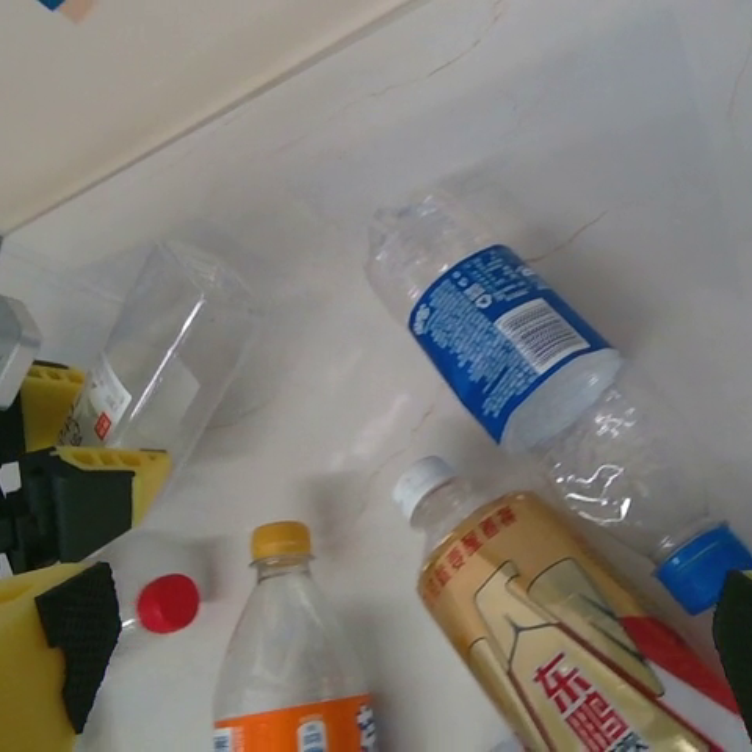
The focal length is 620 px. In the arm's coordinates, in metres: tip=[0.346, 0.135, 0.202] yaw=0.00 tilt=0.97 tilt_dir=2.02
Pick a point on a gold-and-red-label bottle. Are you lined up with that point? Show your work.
Gold-and-red-label bottle: pixel (567, 643)
Where the gripper would land, going straight down: (639, 607)
Error right in the picture ≈ -0.021 m
Error up in the picture ≈ -0.011 m
Picture right, in the arm's axes = (cos(yaw), sin(yaw)) = (cos(0.00), sin(0.00)) = (1.000, 0.000)
Picture up, in the arm's axes = (-sin(yaw), cos(yaw)) = (0.000, 1.000)
Move = error right * picture right + error up * picture up = -0.021 * (1.000, 0.000) + (-0.011) * (0.000, 1.000) = (-0.021, -0.011) m
Goal = tip + move = (0.346, 0.135) + (-0.021, -0.011) = (0.325, 0.124) m
Length of the move = sqrt((-0.021)^2 + (-0.011)^2) = 0.024 m
Lined up (within 0.02 m)? 0.024 >= 0.02, so no
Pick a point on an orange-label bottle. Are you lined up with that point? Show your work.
Orange-label bottle: pixel (293, 676)
Where the gripper would land, going straight down: (639, 607)
Error right in the picture ≈ -0.146 m
Error up in the picture ≈ -0.027 m
Picture right, in the arm's axes = (cos(yaw), sin(yaw)) = (cos(0.00), sin(0.00)) = (1.000, 0.000)
Picture up, in the arm's axes = (-sin(yaw), cos(yaw)) = (0.000, 1.000)
Move = error right * picture right + error up * picture up = -0.146 * (1.000, 0.000) + (-0.027) * (0.000, 1.000) = (-0.146, -0.027) m
Goal = tip + move = (0.346, 0.135) + (-0.146, -0.027) = (0.200, 0.108) m
Length of the move = sqrt((-0.146)^2 + (-0.027)^2) = 0.148 m
Lined up (within 0.02 m)? 0.148 >= 0.02, so no
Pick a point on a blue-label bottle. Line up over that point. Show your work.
Blue-label bottle: pixel (513, 336)
Where the gripper would land, going straight down: (639, 607)
Error right in the picture ≈ -0.036 m
Error up in the picture ≈ 0.106 m
Picture right, in the arm's axes = (cos(yaw), sin(yaw)) = (cos(0.00), sin(0.00)) = (1.000, 0.000)
Picture up, in the arm's axes = (-sin(yaw), cos(yaw)) = (0.000, 1.000)
Move = error right * picture right + error up * picture up = -0.036 * (1.000, 0.000) + 0.106 * (0.000, 1.000) = (-0.036, 0.106) m
Goal = tip + move = (0.346, 0.135) + (-0.036, 0.106) = (0.310, 0.241) m
Length of the move = sqrt((-0.036)^2 + 0.106^2) = 0.112 m
Already lined up (within 0.02 m)? 0.112 >= 0.02, so no
